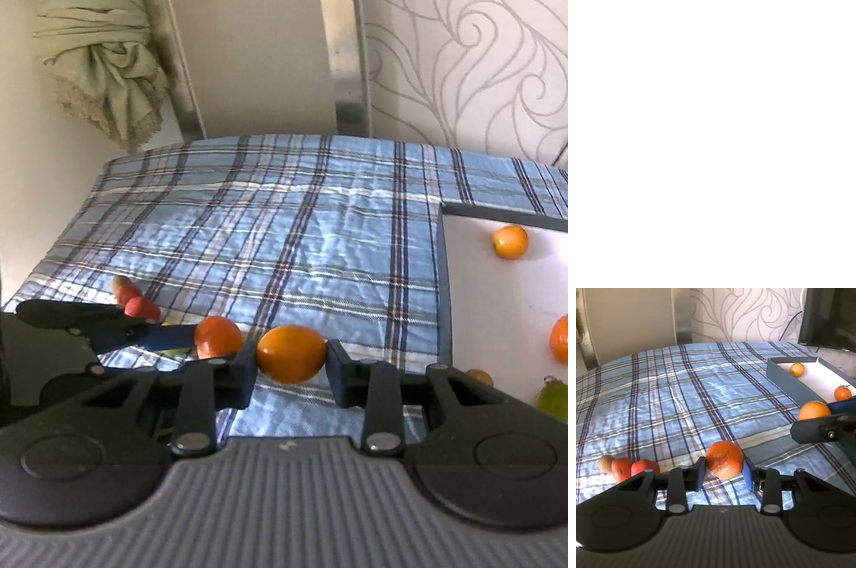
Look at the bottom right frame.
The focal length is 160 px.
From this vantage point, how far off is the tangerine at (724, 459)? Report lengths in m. 0.138 meters
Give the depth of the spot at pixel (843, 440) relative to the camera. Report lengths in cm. 7.7 centimeters
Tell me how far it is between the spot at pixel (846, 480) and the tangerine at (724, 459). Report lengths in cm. 15.7 centimeters
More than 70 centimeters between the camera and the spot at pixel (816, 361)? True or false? false
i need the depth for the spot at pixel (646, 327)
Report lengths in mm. 391 millimeters
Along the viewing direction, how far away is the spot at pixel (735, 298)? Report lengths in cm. 43.6 centimeters
